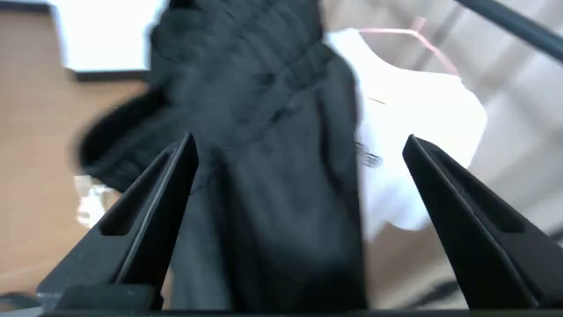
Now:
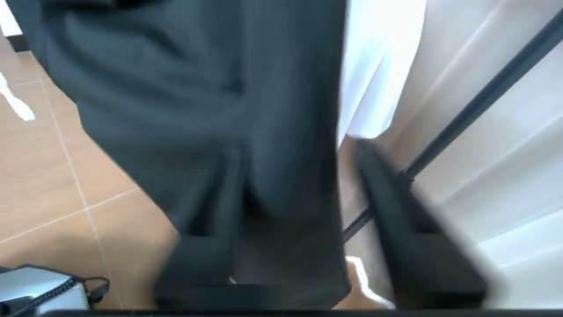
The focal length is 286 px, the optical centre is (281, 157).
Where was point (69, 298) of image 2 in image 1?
out of view
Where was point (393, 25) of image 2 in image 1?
[451, 139]
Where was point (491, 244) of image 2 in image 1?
out of view
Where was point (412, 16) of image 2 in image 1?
[469, 135]
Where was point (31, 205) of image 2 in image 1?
[70, 235]
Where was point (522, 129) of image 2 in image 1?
out of view
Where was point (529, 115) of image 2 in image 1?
out of view
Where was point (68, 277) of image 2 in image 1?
out of view
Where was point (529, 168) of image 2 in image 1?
out of view
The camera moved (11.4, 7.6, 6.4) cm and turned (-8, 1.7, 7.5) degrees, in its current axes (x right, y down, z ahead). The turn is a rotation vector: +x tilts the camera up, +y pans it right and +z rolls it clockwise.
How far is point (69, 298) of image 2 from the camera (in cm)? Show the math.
Same point in image 1: out of view, so can't triangulate
Depth by eye: about 70.8 cm
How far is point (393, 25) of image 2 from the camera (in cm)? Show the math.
Same point in image 1: (451, 139)
Lens distortion: small
With the camera's turn undone = (451, 139) rotated by (8, -1.7, -7.5) degrees = (437, 77)
Parallax in y = 77 - 25 = 52 px
Pixels from centre = 77 - 157 = -80 px
Depth = (focal length * move down - pixels from centre * move ahead) / parallax = (286 * 7.6 - (-80) * 6.4) / 52 = (2173.6 - (-512)) / 52 = 2685.6 / 52 = 51.6 cm
